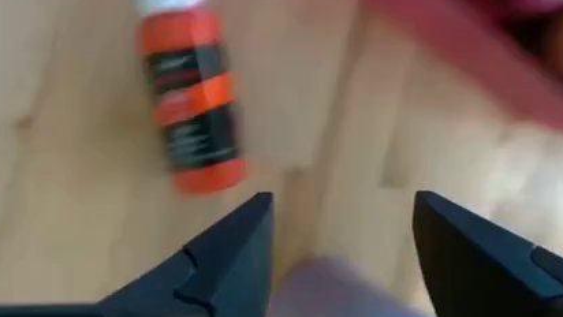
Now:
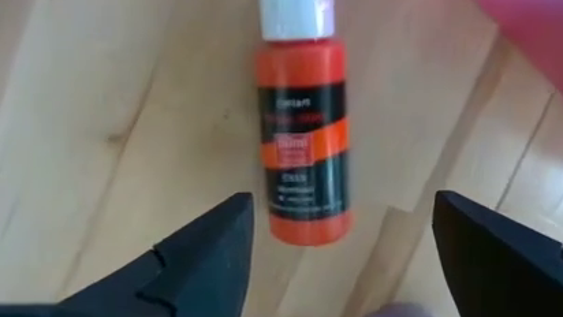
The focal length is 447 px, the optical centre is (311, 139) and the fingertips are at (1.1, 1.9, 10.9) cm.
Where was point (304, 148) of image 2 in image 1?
[187, 101]
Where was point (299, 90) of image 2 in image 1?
[177, 53]
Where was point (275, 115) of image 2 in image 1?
[159, 78]
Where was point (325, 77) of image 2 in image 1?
[198, 38]
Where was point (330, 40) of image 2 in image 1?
[199, 8]
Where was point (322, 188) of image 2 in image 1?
[210, 136]
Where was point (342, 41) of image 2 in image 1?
[219, 19]
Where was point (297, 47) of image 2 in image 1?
[170, 16]
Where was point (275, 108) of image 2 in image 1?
[158, 72]
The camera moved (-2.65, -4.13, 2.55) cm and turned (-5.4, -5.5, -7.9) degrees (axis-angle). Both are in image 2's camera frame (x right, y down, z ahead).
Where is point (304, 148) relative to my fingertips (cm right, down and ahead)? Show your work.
Match in image 1: (187, 101)
Lens distortion: small
Without the rotation = (187, 101) rotated by (5.4, 5.5, 7.9) degrees = (240, 46)
Shift in y = 46 - 148 = -102 px
Pixels from centre = 46 - 139 = -93 px
Depth = (focal length · move down - pixels from centre · move ahead) / shift = (447 · (-4.13) - (-93) · 2.55) / (-102) = (-1846.11 - (-237.15)) / (-102) = -1608.96 / (-102) = 15.8 cm
Right of the camera = (x - centre x) · depth / focal length = (304 - 311) · 15.8 / 447 = -0.2 cm
Down from the camera = (y - centre y) · depth / focal length = (148 - 139) · 15.8 / 447 = 0.3 cm
From the fingertips = (right, down, depth) - fingertips = (-0.2, 0.3, 15.8) - (1.1, 1.9, 10.9) = (-1.3, -1.6, 4.9) cm
Between the fingers? no
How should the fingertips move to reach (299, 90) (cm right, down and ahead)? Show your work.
Match in image 1: (177, 53)
Lens distortion: small
Without the rotation = (177, 53) rotated by (5.4, 5.5, 7.9) degrees = (236, -4)
Shift in y = -4 - 90 = -94 px
Pixels from centre = -4 - 139 = -143 px
Depth = (focal length · move down - pixels from centre · move ahead) / shift = (447 · (-4.13) - (-143) · 2.55) / (-94) = (-1846.11 - (-364.65)) / (-94) = -1481.46 / (-94) = 15.8 cm
Right of the camera = (x - centre x) · depth / focal length = (299 - 311) · 15.8 / 447 = -0.4 cm
Down from the camera = (y - centre y) · depth / focal length = (90 - 139) · 15.8 / 447 = -1.7 cm
From the fingertips = (right, down, depth) - fingertips = (-0.4, -1.7, 15.8) - (1.1, 1.9, 10.9) = (-1.5, -3.6, 4.9) cm
Between the fingers? no
